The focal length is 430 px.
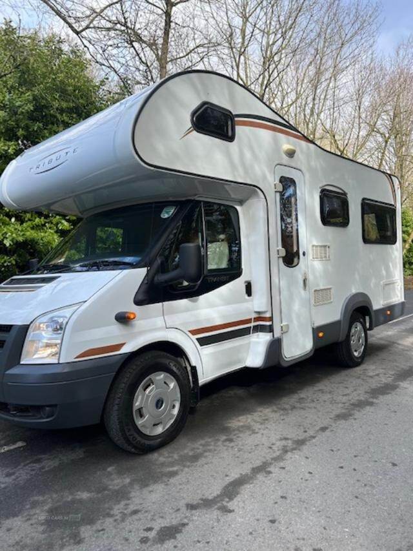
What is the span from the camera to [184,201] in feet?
12.9

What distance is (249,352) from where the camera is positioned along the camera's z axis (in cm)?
448

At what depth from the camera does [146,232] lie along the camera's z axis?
150 inches

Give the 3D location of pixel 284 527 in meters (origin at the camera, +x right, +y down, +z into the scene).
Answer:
(0.47, 1.52, 2.60)

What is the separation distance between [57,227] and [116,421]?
4849 millimetres

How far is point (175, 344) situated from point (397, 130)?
1768 centimetres

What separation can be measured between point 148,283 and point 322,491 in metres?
2.00

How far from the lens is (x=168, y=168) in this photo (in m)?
3.50

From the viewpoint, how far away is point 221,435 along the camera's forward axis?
153 inches

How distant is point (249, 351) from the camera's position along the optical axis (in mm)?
4477

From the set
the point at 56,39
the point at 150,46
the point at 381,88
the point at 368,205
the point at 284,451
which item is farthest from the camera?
the point at 381,88

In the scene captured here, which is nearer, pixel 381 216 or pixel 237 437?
pixel 237 437

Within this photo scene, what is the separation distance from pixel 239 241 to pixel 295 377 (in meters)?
2.35

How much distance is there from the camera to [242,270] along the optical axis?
4379mm

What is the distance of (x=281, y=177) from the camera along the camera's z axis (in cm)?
480

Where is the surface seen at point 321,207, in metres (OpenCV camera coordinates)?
(1.45, -0.87, 5.44)

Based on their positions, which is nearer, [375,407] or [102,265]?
[102,265]

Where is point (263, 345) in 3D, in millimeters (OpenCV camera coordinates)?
(591, 721, 4438)

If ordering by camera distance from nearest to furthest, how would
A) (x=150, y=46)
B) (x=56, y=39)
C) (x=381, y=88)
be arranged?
(x=56, y=39) → (x=150, y=46) → (x=381, y=88)

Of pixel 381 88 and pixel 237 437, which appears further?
pixel 381 88

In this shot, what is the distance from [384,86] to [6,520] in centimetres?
1818

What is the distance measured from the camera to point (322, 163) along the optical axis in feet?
18.1

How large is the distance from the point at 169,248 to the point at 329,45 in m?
12.6
